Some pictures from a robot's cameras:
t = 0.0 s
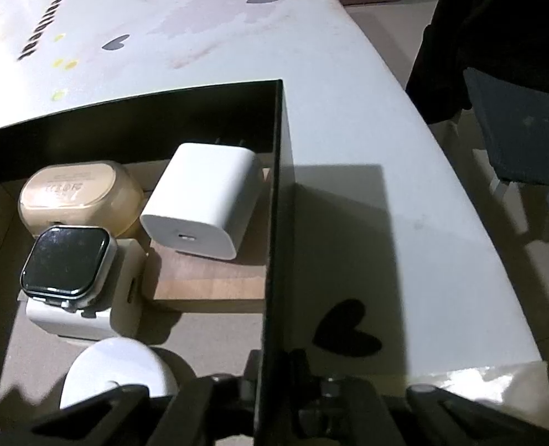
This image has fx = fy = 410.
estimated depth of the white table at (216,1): 15.1in.
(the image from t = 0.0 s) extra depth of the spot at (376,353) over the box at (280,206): 1.2in.
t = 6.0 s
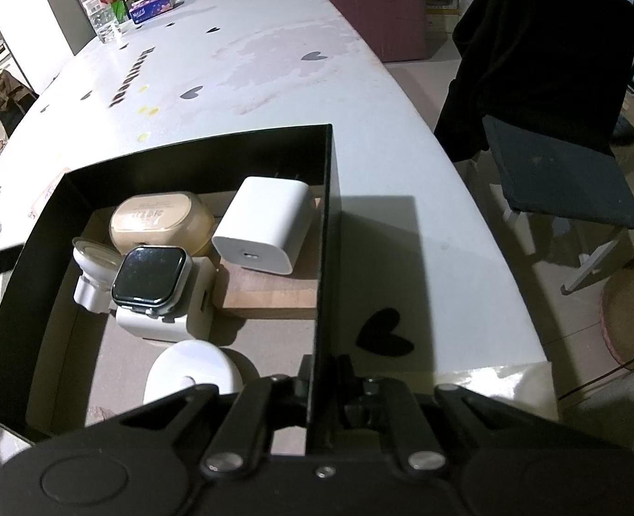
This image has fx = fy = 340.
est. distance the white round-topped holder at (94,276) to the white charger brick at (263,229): 4.4in.
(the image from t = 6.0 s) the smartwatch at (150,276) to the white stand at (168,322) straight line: 1.0in.
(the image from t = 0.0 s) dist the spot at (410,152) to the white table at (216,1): 11.0in.
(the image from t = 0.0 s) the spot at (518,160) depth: 24.9in.
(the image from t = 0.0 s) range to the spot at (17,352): 7.2in.
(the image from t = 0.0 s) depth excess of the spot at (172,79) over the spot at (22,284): 5.7in.
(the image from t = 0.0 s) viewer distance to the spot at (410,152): 9.1in.
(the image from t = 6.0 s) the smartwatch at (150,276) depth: 6.5in.
